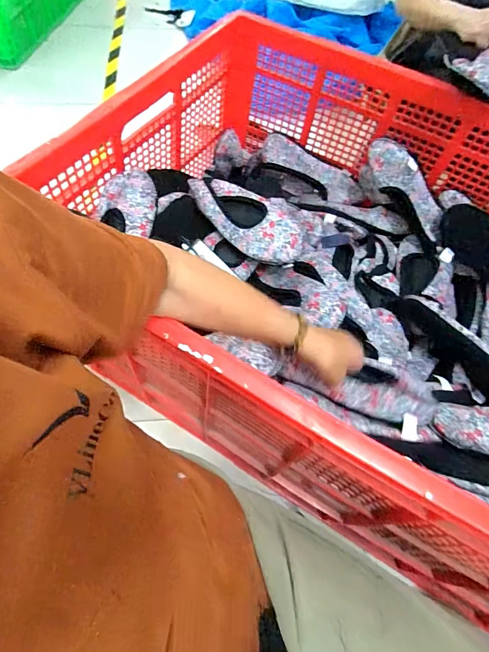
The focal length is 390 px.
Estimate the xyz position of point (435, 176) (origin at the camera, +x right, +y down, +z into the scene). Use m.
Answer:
(0.416, -0.332, 0.849)

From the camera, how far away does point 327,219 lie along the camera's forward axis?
87.9 cm

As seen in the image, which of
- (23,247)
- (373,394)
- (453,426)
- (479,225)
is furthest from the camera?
(479,225)

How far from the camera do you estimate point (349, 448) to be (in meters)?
0.39

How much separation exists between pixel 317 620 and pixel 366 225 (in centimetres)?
76.2

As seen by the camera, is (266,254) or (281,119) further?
(281,119)

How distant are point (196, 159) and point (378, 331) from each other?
0.56 metres

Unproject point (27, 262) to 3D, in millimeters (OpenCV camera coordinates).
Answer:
(-107, -32, 186)

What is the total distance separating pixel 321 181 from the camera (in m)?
0.92

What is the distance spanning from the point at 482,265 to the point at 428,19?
666mm

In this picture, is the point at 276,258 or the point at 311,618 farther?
the point at 276,258

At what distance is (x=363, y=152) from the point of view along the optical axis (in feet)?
2.87

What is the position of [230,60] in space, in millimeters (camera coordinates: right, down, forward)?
(-31, -597, 829)

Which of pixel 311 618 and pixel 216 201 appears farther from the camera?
pixel 216 201

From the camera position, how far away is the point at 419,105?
74.5 cm

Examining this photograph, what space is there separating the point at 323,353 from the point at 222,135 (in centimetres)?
68.9

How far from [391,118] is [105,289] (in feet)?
2.56

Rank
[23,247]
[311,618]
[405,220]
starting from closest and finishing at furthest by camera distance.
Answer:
[23,247] < [311,618] < [405,220]

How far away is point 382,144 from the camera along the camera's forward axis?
773mm

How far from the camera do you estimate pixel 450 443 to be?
618mm

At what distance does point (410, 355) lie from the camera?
790 millimetres

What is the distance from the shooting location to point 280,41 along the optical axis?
30.26 inches

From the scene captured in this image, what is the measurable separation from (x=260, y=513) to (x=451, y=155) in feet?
2.53
